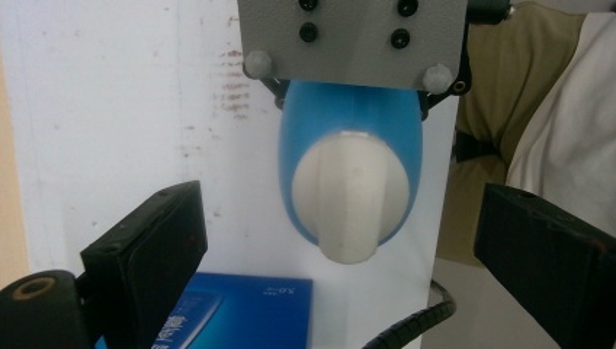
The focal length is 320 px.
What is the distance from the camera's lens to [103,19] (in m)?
0.337

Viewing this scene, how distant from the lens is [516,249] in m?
0.082

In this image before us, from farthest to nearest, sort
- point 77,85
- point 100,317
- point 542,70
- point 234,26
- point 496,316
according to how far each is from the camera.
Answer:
point 496,316
point 542,70
point 77,85
point 234,26
point 100,317

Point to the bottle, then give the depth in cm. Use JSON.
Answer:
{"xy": [349, 115], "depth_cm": 11.7}

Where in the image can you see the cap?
[349,202]

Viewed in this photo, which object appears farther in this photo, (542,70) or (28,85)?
(542,70)

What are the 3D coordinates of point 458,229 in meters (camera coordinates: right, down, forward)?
(0.228, 0.082, 0.478)

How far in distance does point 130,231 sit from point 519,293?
9.7cm

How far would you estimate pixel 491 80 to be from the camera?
1.348 ft

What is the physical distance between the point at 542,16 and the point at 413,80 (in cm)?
42.0

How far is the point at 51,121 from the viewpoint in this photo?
0.362 m

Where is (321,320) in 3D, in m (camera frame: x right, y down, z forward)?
(0.017, 0.180, 0.390)

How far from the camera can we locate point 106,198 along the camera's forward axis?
377 mm

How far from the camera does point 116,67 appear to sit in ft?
1.135

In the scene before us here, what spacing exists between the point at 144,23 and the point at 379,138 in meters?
0.332

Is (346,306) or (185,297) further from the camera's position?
(346,306)

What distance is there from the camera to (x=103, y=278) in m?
0.062

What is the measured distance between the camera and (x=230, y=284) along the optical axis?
1.200 feet
